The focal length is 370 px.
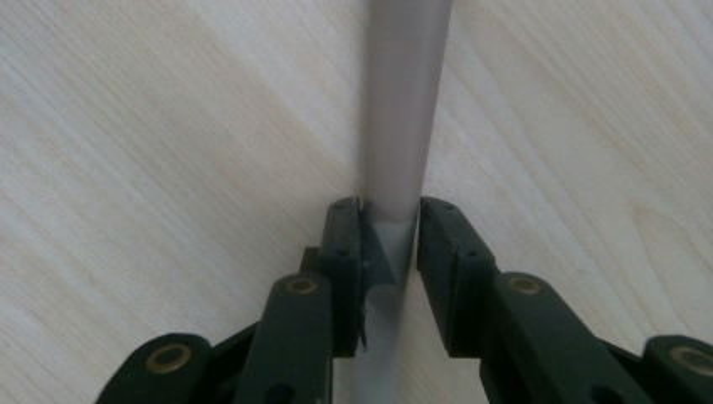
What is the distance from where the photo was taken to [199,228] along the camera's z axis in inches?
4.53

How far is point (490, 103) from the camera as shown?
0.398 ft

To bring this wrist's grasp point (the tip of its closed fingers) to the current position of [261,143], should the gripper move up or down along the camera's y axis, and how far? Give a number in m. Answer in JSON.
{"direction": "up", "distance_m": 0.025}

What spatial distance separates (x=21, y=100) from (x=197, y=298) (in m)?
0.079

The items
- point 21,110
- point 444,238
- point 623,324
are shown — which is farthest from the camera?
point 623,324

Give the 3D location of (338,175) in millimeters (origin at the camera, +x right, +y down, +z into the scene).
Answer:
(-5, -8, 118)

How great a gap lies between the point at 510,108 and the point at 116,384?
0.125 m

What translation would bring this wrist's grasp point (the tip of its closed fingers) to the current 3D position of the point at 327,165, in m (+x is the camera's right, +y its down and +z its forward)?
(-0.018, -0.018, 0.005)

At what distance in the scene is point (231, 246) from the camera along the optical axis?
11.6cm

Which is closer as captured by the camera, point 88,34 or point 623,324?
point 88,34

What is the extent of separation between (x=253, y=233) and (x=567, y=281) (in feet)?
0.357

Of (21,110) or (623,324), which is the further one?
(623,324)

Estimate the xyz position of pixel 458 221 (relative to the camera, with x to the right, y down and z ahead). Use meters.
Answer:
(0.024, 0.005, 0.086)

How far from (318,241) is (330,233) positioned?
0.122 ft

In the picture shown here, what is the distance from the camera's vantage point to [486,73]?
12.0cm

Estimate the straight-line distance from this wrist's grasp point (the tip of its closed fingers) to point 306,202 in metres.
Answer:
0.026

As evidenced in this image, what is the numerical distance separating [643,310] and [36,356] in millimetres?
203

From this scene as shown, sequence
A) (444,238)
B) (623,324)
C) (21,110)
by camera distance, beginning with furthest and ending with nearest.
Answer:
1. (623,324)
2. (21,110)
3. (444,238)

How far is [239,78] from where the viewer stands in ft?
0.373

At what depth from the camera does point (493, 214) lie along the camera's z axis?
0.123m

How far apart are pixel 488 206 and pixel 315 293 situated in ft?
0.254

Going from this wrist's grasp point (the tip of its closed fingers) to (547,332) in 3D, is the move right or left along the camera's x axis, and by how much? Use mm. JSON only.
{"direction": "right", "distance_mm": 21}

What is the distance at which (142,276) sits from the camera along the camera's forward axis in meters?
0.114

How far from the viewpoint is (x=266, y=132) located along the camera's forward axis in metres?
0.115

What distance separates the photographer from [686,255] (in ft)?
0.428

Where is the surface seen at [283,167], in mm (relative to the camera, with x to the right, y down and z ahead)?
(-23, -11, 116)
